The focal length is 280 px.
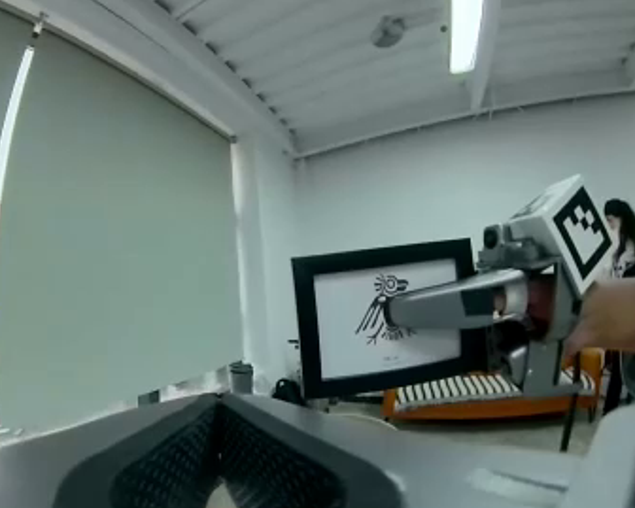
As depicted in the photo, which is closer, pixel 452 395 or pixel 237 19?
pixel 237 19

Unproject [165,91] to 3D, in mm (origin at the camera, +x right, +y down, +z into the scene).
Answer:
(-933, -1104, 1547)

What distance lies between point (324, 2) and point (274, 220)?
5.570 ft

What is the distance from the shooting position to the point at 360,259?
21.8 cm

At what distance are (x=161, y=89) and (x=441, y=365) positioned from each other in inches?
80.59

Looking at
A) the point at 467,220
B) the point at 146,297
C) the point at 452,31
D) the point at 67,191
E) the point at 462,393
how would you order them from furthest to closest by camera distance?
the point at 467,220
the point at 462,393
the point at 452,31
the point at 146,297
the point at 67,191

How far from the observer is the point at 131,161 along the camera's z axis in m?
1.27

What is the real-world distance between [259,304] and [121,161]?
142.3cm

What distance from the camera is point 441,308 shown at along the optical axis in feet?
0.66

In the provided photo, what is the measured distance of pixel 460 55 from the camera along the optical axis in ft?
5.55

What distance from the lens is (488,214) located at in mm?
2791

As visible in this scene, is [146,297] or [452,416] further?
[452,416]

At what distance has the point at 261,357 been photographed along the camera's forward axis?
2.10 metres

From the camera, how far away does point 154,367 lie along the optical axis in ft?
4.13

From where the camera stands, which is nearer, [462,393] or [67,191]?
[67,191]

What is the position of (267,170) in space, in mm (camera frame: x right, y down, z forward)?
(-427, -758, 2515)

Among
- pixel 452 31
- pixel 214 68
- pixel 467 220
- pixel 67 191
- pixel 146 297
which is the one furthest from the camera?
pixel 467 220

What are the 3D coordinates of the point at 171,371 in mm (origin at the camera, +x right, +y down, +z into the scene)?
(-784, 672, 1372)

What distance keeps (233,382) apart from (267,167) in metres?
1.85

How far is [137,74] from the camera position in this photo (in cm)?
131.8

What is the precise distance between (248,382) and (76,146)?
5.975 ft

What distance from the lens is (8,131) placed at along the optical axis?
0.64 meters

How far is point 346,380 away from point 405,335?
0.180ft
